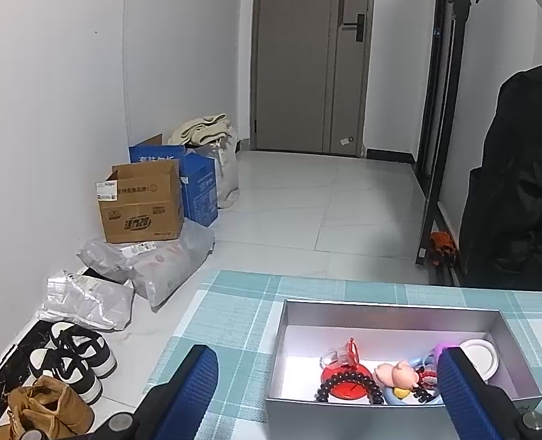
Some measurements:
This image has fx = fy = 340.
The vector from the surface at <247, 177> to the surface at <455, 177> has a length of 1.18 m.
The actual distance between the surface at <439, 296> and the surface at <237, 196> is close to 1.47 m.
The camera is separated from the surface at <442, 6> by 1.61 m.
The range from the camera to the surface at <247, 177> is 2.02 m.
